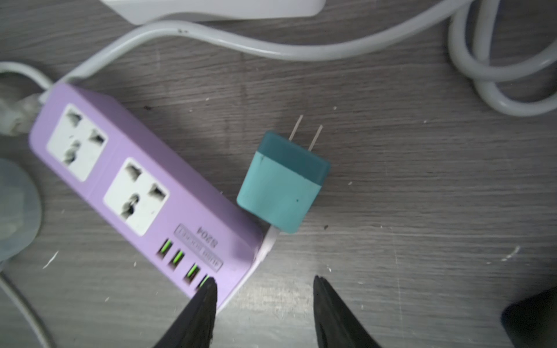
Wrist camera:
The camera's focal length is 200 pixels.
The surface at x=402, y=327 or the surface at x=118, y=308, which one's closer?
(A) the surface at x=118, y=308 (B) the surface at x=402, y=327

B

The surface at x=398, y=316 or the surface at x=460, y=26, which one's closer?
(A) the surface at x=460, y=26 (B) the surface at x=398, y=316

A

The surface at x=39, y=172 or the surface at x=262, y=207, which one's closer?
(A) the surface at x=262, y=207 (B) the surface at x=39, y=172

A

